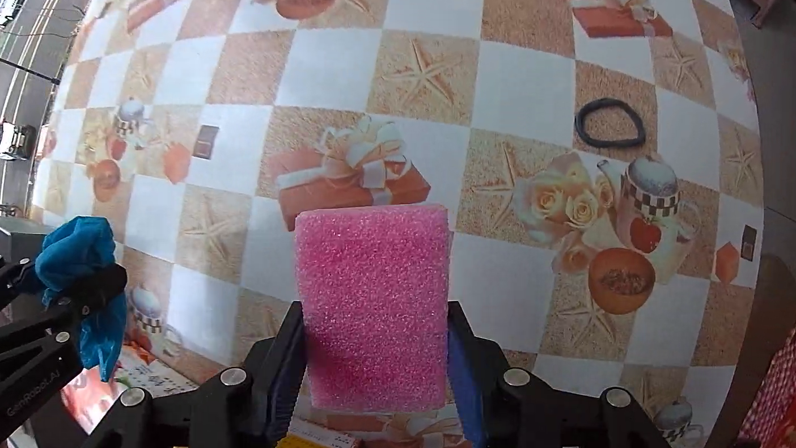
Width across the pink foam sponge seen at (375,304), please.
44 millimeters
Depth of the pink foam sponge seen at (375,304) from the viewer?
101 millimeters
